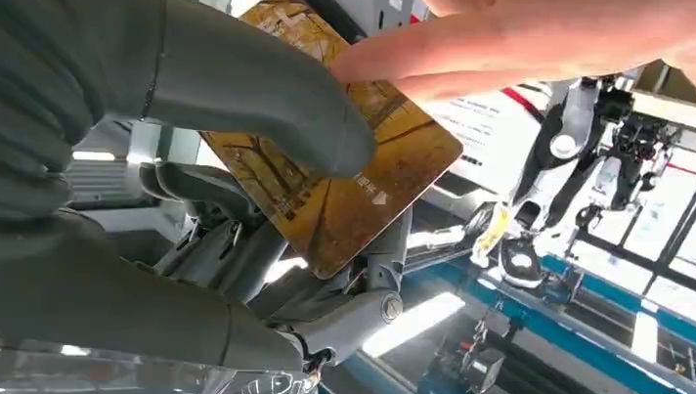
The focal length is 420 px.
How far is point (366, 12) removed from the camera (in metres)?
1.139

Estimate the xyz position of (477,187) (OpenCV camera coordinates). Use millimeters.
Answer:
(2302, -170, 7431)

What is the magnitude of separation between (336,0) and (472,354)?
1.639m

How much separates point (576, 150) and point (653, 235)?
6.343 metres

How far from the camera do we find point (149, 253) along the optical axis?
3525mm

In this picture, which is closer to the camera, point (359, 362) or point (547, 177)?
point (547, 177)

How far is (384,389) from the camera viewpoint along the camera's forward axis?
231.6 cm

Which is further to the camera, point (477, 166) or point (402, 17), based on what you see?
point (477, 166)

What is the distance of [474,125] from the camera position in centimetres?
737.4

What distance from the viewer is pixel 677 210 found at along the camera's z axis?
6.131 m

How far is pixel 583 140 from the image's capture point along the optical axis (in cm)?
143.3

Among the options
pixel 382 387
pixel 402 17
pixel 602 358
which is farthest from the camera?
pixel 602 358

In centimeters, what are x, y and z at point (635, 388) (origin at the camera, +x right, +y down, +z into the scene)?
(249.8, 166.3, 348.1)

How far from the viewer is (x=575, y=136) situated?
1445mm

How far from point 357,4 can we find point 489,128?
21.581ft

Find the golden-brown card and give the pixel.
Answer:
(339, 184)

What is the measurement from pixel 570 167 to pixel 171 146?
3.111 metres

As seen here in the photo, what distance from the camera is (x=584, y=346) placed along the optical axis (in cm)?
370.6
